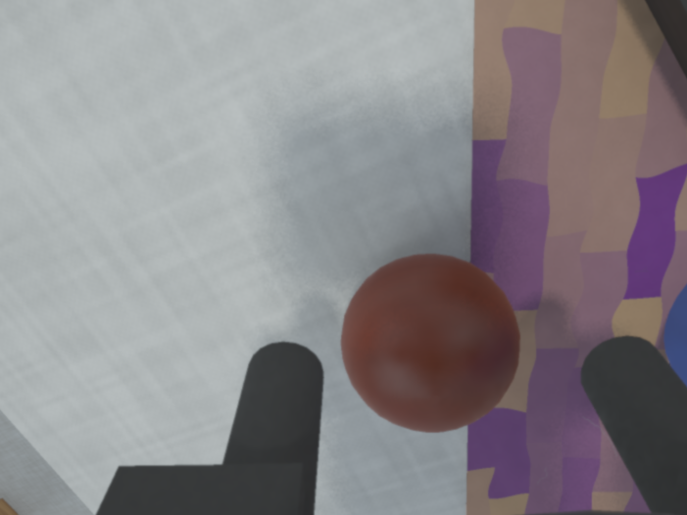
1. Find the real distance, not the image one, between the ball seen at x=430, y=343 and the surface at x=2, y=108.
approximately 4.7 in
2. What's the range from the camera to the ball seen at x=430, y=343?
approximately 5.0 in
3. Work out how far the surface at x=577, y=62 is from the camera's viewpoint.
approximately 5.4 in
4. What's the depth of the surface at x=461, y=299 in this frame?
approximately 5.1 in
5. am i right that the surface at x=46, y=70 is further from camera than the surface at x=570, y=375
no
